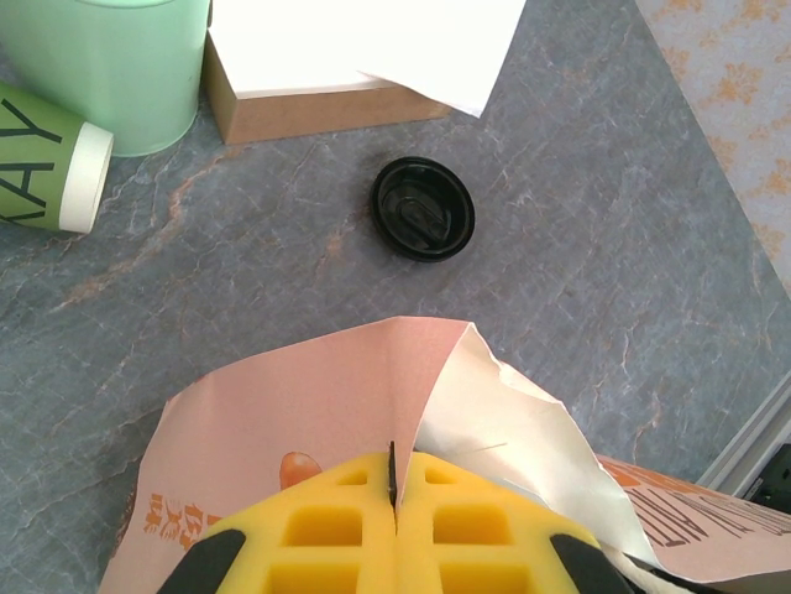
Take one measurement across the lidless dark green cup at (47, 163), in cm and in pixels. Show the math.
True size ≈ 6.4 cm
Opposite edges: (37, 227), (57, 107)
Apparent size = √((57 - 37)² + (227 - 107)²) = 122 px
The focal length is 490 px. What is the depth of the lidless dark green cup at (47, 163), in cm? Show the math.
Distance from the camera = focal length · true size / apparent size = 490 · 6.4 / 122 = 25.7 cm
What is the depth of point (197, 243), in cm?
32.9
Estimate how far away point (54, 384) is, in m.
0.28
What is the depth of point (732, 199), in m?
0.63
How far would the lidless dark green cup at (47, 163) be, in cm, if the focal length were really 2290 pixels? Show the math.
Distance from the camera = focal length · true size / apparent size = 2290 · 6.4 / 122 = 120.1 cm
